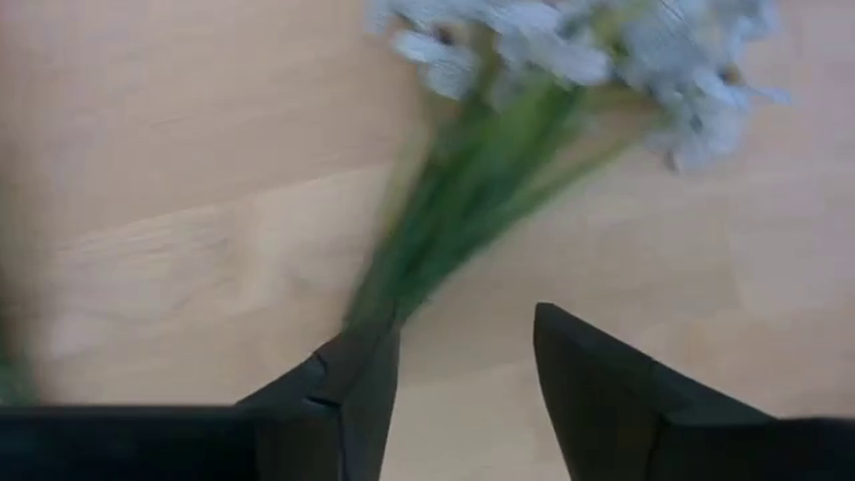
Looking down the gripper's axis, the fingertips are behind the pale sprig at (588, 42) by 0.083 m.
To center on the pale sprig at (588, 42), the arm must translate right.
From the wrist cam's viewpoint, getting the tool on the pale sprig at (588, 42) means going up.
